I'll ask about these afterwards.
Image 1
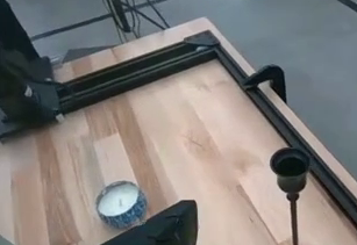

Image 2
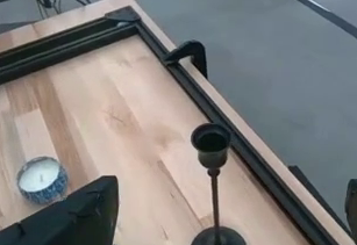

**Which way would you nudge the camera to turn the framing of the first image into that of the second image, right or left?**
right

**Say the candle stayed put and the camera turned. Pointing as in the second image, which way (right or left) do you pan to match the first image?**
left

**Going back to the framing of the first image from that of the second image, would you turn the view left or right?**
left

